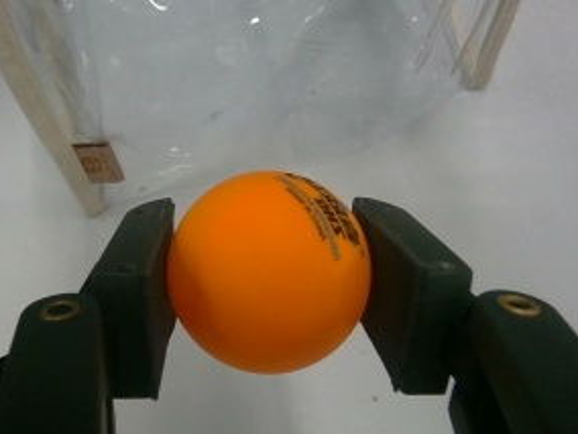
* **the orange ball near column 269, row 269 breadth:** 4 centimetres
